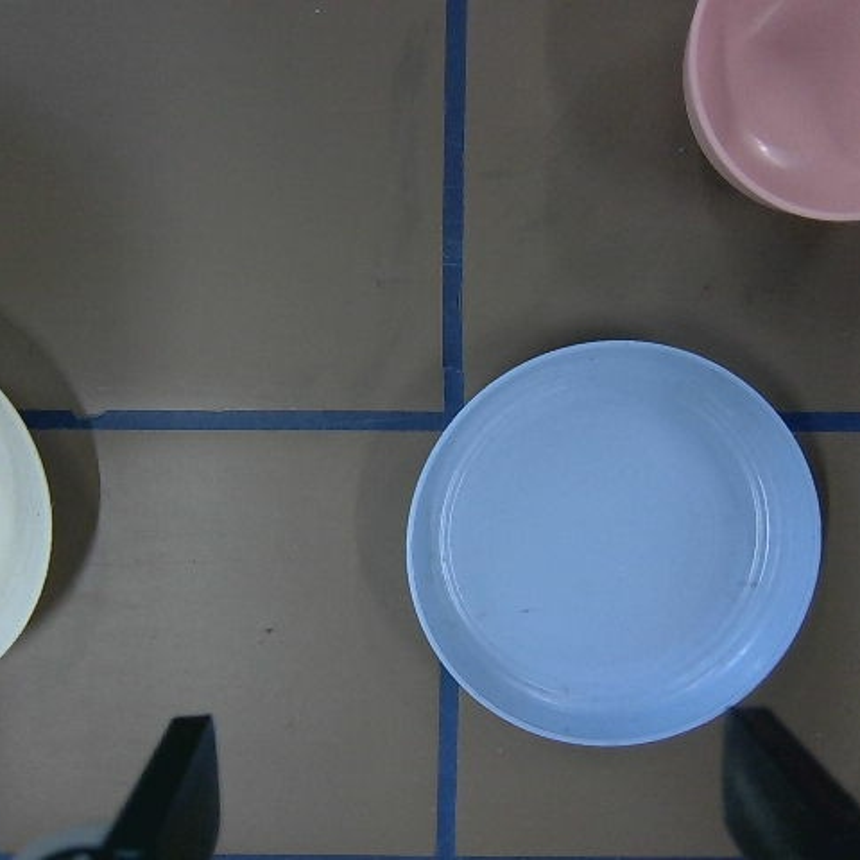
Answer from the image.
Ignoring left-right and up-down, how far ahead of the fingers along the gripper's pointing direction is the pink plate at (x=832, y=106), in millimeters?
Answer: 252 millimeters
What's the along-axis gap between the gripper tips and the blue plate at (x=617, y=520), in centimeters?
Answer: 26.0 centimeters
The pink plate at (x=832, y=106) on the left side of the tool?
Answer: no
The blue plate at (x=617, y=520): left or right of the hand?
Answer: right
